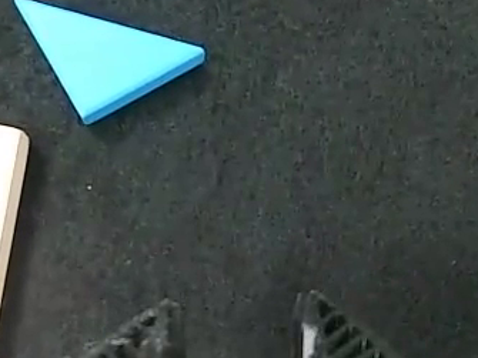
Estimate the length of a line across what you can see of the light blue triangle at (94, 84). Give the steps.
True size ≈ 2.6 cm
Edge pixels: (84, 123), (111, 22)
Size in the image = √((111 − 84)² + (123 − 22)²) = 105 px
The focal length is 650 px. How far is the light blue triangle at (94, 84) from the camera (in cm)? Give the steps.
Distance from the camera = focal length × true size / size in the image = 650 × 2.6 / 105 = 16.1 cm
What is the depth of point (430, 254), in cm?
16.5
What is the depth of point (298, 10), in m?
0.170
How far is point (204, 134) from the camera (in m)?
0.165
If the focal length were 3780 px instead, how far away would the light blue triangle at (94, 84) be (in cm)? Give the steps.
Distance from the camera = focal length × true size / size in the image = 3780 × 2.6 / 105 = 93.6 cm
